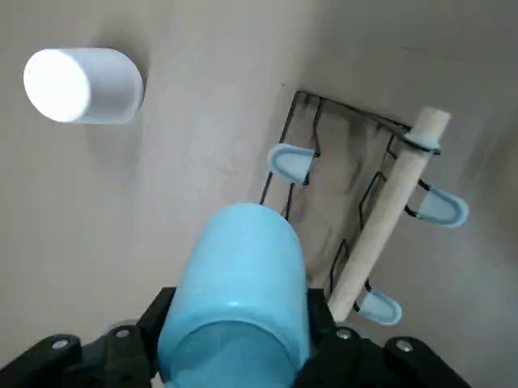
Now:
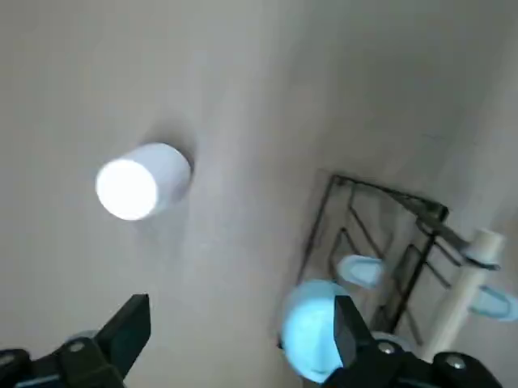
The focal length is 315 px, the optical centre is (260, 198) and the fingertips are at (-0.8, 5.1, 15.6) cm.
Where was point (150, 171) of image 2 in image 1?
[82, 66]
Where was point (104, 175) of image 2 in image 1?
[32, 64]
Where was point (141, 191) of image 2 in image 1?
[72, 89]
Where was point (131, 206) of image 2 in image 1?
[61, 105]
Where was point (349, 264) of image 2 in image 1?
[275, 154]
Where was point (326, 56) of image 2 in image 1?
out of view
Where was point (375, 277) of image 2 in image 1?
[305, 171]
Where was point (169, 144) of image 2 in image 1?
[119, 50]
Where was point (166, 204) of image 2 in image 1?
[108, 113]
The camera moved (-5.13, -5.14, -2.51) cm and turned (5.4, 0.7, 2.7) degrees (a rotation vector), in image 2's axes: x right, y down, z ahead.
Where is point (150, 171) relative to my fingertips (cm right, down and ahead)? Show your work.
Match in image 1: (82, 66)
Lens distortion: small
Without the rotation = (82, 66) rotated by (-5.4, -0.7, -2.7) degrees = (78, 107)
Parallax in x = 78 - 150 = -72 px
Pixels from centre = 78 - 260 = -182 px
Depth = (focal length × move right - pixels from centre × move ahead) / parallax = (315 × (-5.13) - (-182) × (-2.51)) / (-72) = (-1615.95 - 456.82) / (-72) = -2072.77 / (-72) = 28.8 cm
Right of the camera = (x - centre x) × depth / focal length = (150 - 260) × 28.8 / 315 = -10.1 cm
Down from the camera = (y - centre y) × depth / focal length = (171 - 198) × 28.8 / 315 = -2.5 cm
Offset = (right, down, depth) - fingertips = (-10.1, -2.5, 28.8) - (-0.8, 5.1, 15.6) = (-9.3, -7.6, 13.2) cm
If I closed now, would that point be between the fingertips? no
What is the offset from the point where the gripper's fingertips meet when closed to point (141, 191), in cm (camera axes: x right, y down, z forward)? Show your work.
Match in image 1: (72, 89)
Lens distortion: small
Without the rotation = (72, 89) rotated by (-5.4, -0.7, -2.7) degrees = (68, 129)
Parallax in x = 68 - 141 = -73 px
Pixels from centre = 68 - 260 = -192 px
Depth = (focal length × move right - pixels from centre × move ahead) / parallax = (315 × (-5.13) - (-192) × (-2.51)) / (-73) = (-1615.95 - 481.92) / (-73) = -2097.87 / (-73) = 28.7 cm
Right of the camera = (x - centre x) × depth / focal length = (141 - 260) × 28.7 / 315 = -10.8 cm
Down from the camera = (y - centre y) × depth / focal length = (191 - 198) × 28.7 / 315 = -0.6 cm
Offset = (right, down, depth) - fingertips = (-10.8, -0.6, 28.7) - (-0.8, 5.1, 15.6) = (-10.0, -5.7, 13.1) cm
If I closed now, would that point be between the fingertips? no
